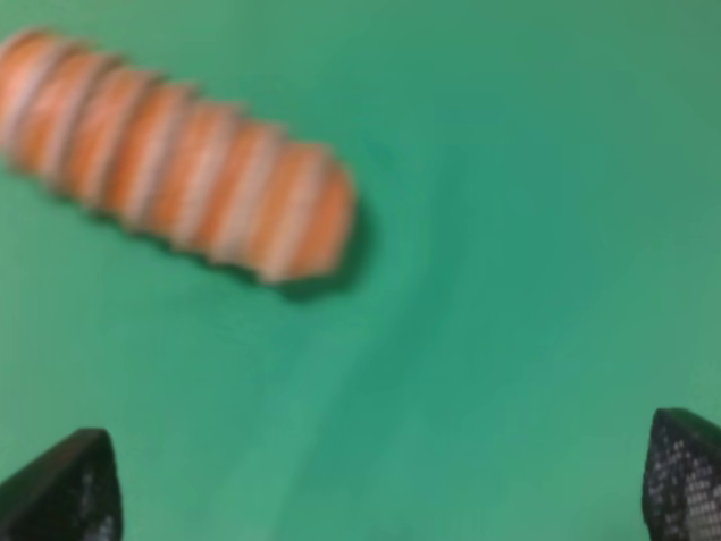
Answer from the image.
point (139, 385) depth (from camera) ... 28.5 centimeters
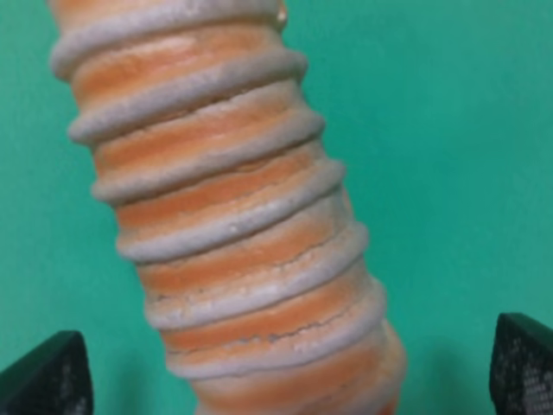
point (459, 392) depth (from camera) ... 17.4 centimeters
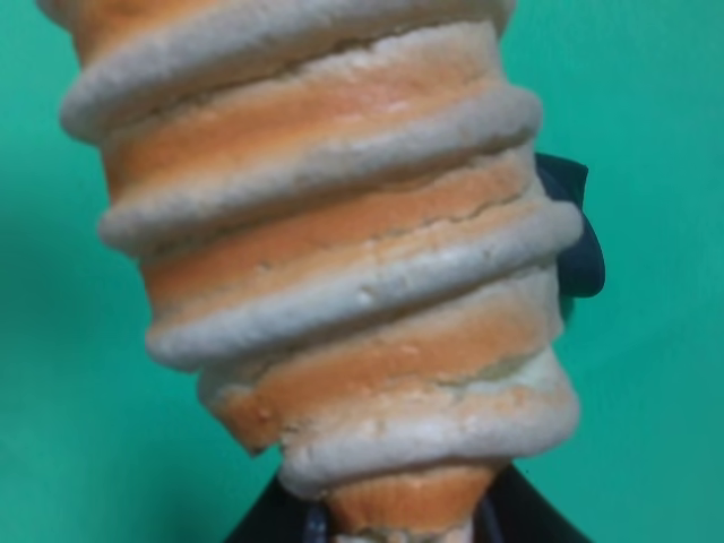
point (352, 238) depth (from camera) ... 7.5 centimeters
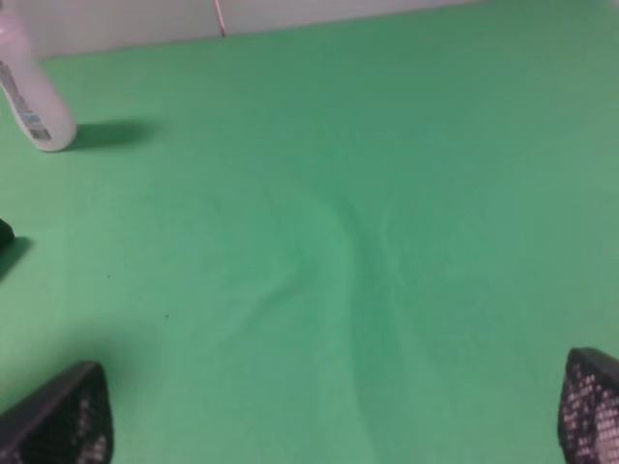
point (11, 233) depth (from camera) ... 47.6 centimeters
